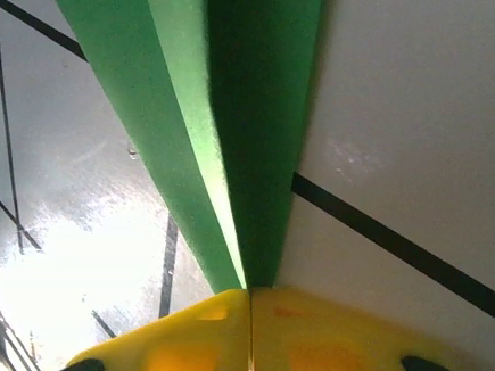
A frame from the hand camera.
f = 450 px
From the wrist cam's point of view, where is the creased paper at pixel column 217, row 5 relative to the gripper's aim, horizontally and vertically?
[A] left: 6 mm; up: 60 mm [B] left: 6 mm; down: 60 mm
[A]

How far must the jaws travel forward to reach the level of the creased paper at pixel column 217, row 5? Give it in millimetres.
10 mm

